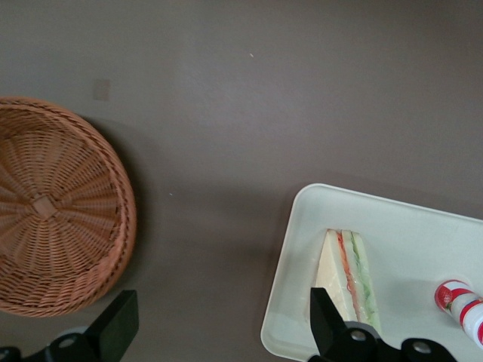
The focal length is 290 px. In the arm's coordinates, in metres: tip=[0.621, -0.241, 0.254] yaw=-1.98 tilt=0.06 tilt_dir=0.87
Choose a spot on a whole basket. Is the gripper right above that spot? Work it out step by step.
Whole basket: at (68, 207)
Spot straight below the gripper: (245, 195)
Error right in the picture ≈ -0.252 m
Error up in the picture ≈ -0.014 m
Picture right, in the arm's axes = (cos(yaw), sin(yaw)) = (cos(-1.98), sin(-1.98)) = (-0.398, -0.917)
Picture up, in the arm's axes = (-sin(yaw), cos(yaw)) = (0.917, -0.398)
Move = error right × picture right + error up × picture up = -0.252 × (-0.398, -0.917) + (-0.014) × (0.917, -0.398) = (0.087, 0.237) m
New position = tip + move = (0.621, -0.241) + (0.087, 0.237) = (0.708, -0.004) m
Length of the move = √(0.087² + 0.237²) = 0.252 m
Lined up (within 0.02 m)? 0.252 ≥ 0.02, so no
